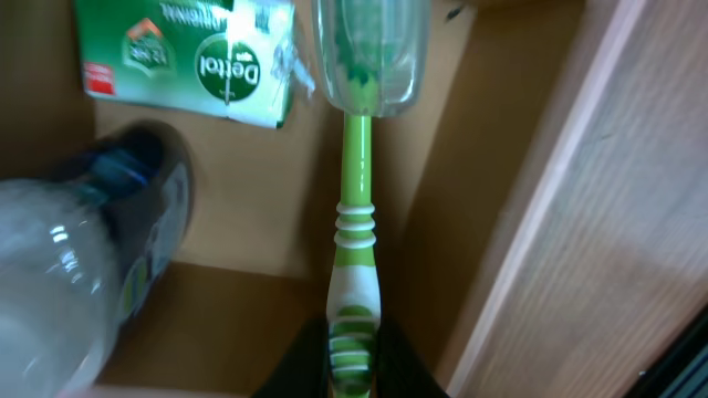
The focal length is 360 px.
Find a green toothbrush and give the pixel.
Answer: (356,199)
Using depth, how far is pixel (487,297) from the container at (470,126)? Reply in plain English.
Answer: Close to 3.4 inches.
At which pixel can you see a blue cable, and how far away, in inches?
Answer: I can't spot any blue cable.
